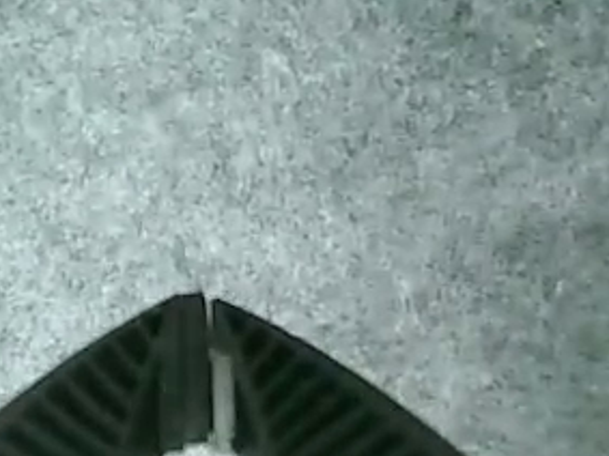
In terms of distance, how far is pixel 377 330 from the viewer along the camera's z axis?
0.215 metres

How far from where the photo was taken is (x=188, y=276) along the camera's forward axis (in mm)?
206

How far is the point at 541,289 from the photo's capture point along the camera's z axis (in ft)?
0.678

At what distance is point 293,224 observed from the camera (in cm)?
19.7

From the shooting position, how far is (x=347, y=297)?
0.209 meters
